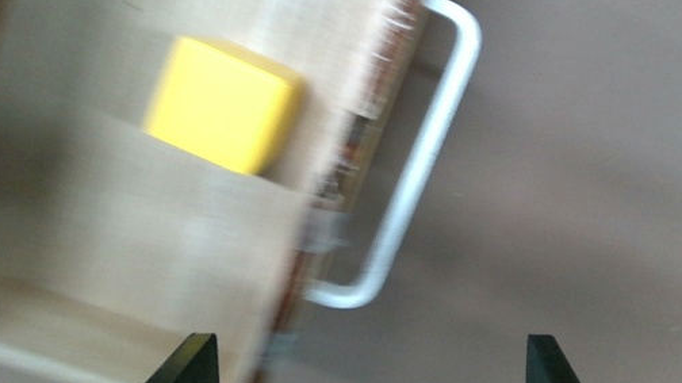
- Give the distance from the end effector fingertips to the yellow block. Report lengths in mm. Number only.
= 134
